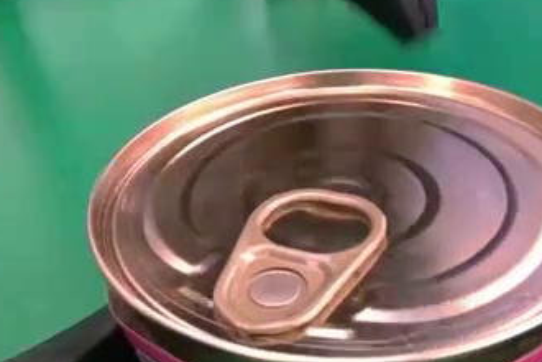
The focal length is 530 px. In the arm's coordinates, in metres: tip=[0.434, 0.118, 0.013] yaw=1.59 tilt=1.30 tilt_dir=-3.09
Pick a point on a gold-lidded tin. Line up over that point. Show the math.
Gold-lidded tin: at (353, 278)
Spot straight below the gripper: (351, 312)
Offset right in the image ≈ 0.001 m
Offset up in the image ≈ -0.022 m (measured parallel to the ground, though from here the point appears above the landing spot)
Image right, in the arm's axes = (cos(yaw), sin(yaw)) = (cos(1.59), sin(1.59)) = (-0.019, 1.000)
Image up, in the arm's axes = (-sin(yaw), cos(yaw)) = (-1.000, -0.019)
Move = offset right · image right + offset up · image up = 0.001 · (-0.019, 1.000) + (-0.022) · (-1.000, -0.019) = (0.022, 0.001) m
Target = tip + move = (0.434, 0.118) + (0.022, 0.001) = (0.456, 0.119) m
Distance to move = √(0.022² + 0.001²) = 0.022 m
Lined up before the move (within 0.02 m)? 0.022 ≥ 0.02, so no
